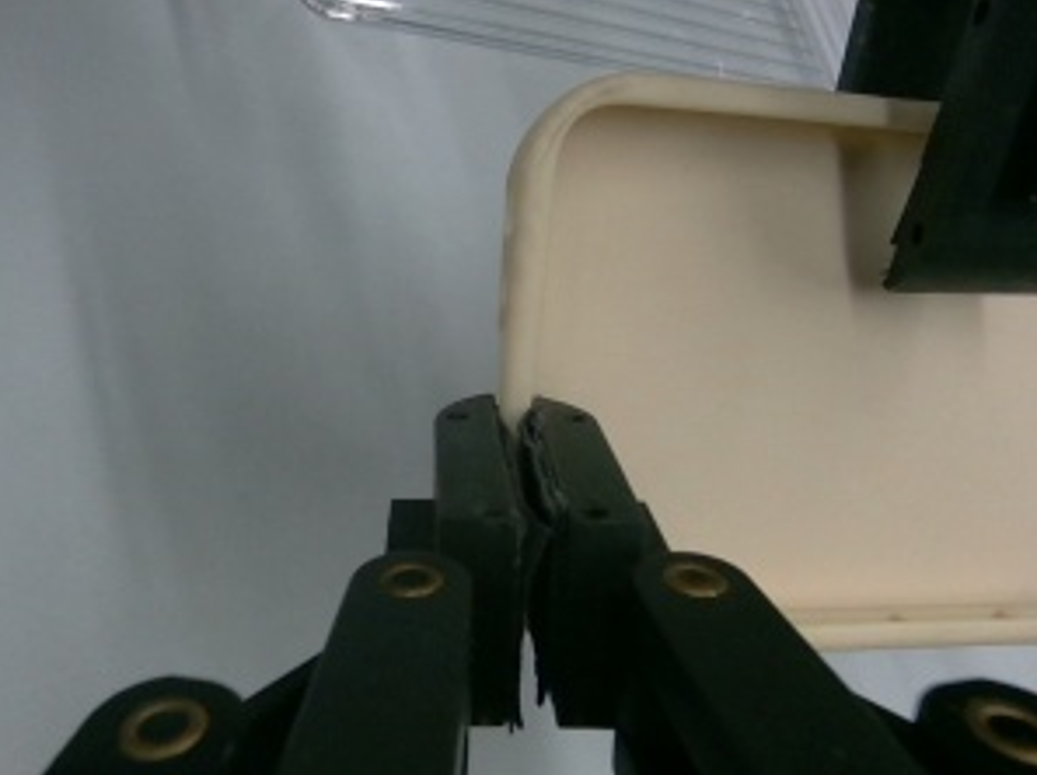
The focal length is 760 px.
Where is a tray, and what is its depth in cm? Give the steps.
Location: (913, 452)
Edge pixels: (843, 96), (843, 647)
Span in the image = 647 − 96 = 551 px
Actual span ≈ 7.3 cm
Distance = focal length × actual span / span in the image = 760 × 7.3 / 551 = 10.1 cm
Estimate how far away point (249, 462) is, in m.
0.162
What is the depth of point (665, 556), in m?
0.069
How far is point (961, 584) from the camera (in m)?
0.117
